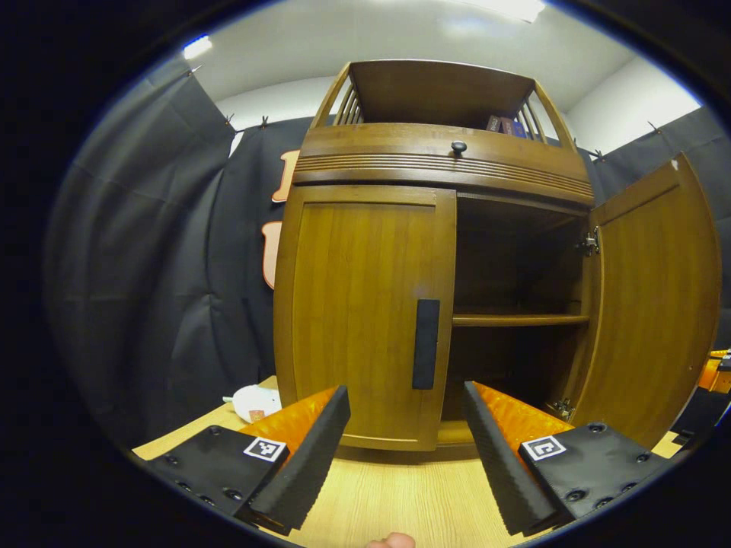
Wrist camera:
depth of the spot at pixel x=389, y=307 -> 35.6 centimetres
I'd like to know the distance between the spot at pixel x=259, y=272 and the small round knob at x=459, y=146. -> 89.8 centimetres
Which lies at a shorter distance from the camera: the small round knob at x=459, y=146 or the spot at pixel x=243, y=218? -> the small round knob at x=459, y=146
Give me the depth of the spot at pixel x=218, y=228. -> 92.0 centimetres
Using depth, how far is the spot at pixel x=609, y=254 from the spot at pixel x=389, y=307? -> 38.5 centimetres
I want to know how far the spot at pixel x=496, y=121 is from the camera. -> 51.3 centimetres
